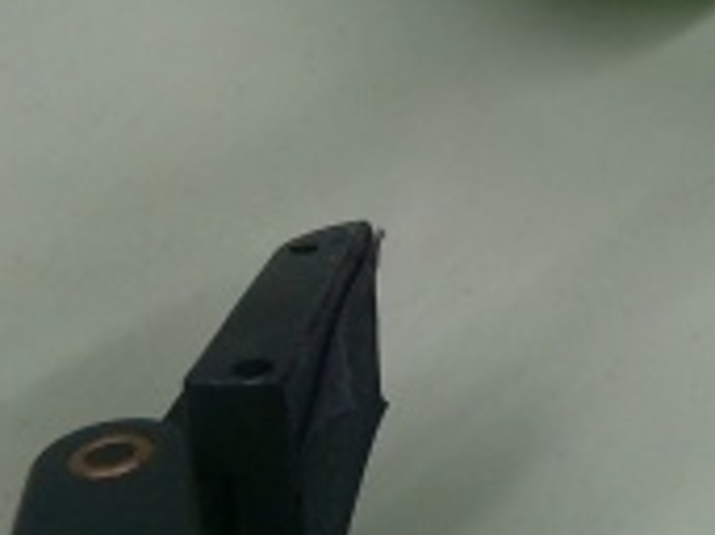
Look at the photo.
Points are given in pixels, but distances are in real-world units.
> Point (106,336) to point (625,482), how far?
3.4 in
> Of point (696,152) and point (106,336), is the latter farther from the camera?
nope
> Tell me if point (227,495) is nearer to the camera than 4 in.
yep
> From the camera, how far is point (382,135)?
6.6 in
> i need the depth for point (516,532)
5.7 in
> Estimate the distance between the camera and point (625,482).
5.9 in
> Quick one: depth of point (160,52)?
6.6 in
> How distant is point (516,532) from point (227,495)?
3.2 in
